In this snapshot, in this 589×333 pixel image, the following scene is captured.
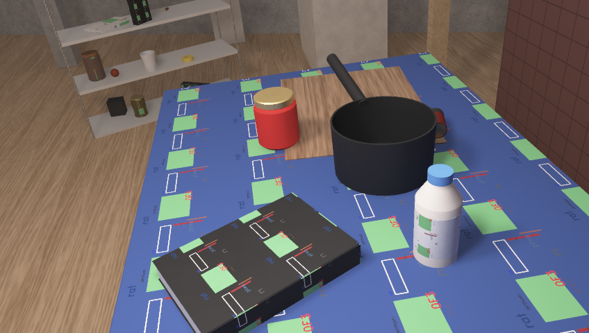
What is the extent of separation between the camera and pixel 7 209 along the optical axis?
2.096 m

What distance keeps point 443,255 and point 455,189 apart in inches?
3.56

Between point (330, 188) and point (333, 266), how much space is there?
0.681 feet

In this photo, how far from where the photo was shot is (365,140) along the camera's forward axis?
0.909 meters

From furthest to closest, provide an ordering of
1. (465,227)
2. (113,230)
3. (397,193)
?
(113,230)
(397,193)
(465,227)

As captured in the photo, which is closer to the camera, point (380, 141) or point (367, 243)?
point (367, 243)

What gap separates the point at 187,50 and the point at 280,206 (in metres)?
2.298

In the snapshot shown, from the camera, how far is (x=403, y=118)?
87.3 cm

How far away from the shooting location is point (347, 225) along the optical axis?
2.398 feet

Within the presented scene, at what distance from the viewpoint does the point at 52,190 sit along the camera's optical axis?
219.2 centimetres

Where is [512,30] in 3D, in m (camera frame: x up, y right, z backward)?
(0.350, 0.560, -1.265)

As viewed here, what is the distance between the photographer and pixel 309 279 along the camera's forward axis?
61.3 cm

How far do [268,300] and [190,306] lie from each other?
0.301 feet

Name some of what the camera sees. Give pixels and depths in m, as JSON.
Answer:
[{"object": "bottle", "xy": [437, 218], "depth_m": 0.599}, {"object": "pot", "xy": [380, 127], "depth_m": 0.897}, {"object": "jar", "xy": [276, 118], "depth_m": 0.892}]

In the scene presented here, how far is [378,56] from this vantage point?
2.835 m

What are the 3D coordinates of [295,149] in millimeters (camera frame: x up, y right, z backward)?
(32, 2, -931)

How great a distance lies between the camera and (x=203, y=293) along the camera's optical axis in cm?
59.8

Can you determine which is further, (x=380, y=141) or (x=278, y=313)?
(x=380, y=141)
